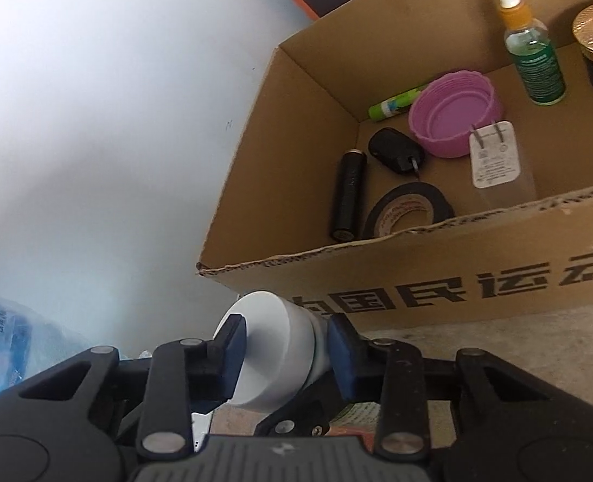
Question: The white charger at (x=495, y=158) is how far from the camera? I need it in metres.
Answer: approximately 0.198 metres

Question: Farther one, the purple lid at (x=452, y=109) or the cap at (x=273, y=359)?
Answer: the purple lid

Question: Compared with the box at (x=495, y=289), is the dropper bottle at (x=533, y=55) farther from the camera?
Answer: yes

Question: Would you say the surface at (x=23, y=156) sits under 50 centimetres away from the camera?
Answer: no

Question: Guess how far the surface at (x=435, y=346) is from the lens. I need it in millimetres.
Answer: approximately 226 millimetres

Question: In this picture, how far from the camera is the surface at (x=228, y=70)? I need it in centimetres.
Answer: approximately 110.6 centimetres

